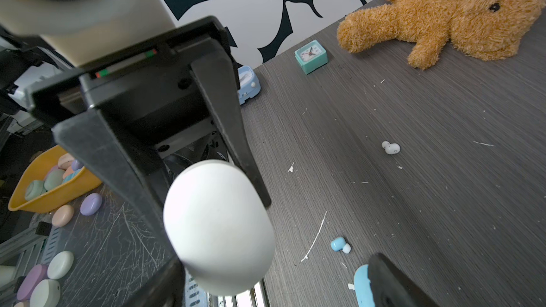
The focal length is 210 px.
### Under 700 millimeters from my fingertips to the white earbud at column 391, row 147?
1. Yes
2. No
1

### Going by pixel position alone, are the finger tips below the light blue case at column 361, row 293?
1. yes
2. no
2

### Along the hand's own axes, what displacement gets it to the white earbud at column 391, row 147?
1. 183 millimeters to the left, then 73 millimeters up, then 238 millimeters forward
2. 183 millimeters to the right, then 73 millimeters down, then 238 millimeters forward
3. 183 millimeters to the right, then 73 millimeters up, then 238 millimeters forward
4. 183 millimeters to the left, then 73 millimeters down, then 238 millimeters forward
2

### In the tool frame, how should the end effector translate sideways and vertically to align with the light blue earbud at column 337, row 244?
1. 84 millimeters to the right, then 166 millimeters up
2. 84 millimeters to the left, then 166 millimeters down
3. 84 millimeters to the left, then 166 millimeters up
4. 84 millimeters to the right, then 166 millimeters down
4

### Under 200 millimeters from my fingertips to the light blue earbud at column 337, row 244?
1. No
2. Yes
1

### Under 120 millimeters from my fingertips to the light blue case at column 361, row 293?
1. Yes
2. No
2

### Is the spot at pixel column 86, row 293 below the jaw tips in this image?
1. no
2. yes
2

